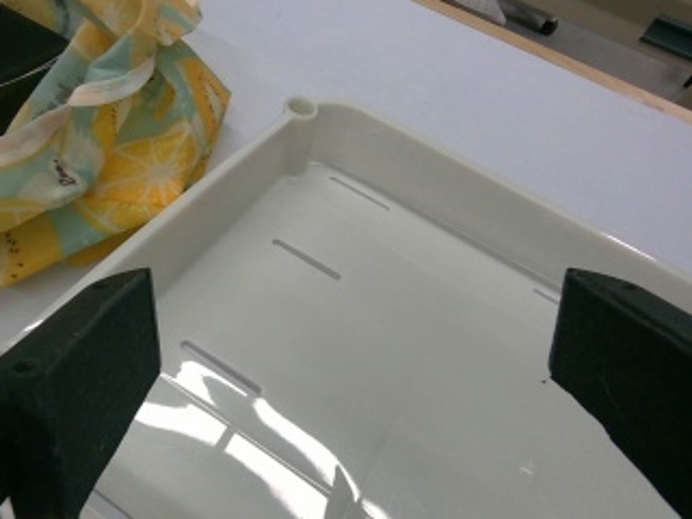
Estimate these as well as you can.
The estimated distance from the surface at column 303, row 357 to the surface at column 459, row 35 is 0.322 m.
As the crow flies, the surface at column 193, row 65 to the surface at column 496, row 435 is 0.196 m.
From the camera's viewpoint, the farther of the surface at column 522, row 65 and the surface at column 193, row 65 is the surface at column 522, row 65.
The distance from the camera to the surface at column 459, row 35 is 0.389 m.
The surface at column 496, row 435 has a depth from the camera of 0.184 m.
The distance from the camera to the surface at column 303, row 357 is 0.182 m.
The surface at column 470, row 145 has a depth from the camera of 0.298 m.
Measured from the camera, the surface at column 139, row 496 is 0.140 m away.
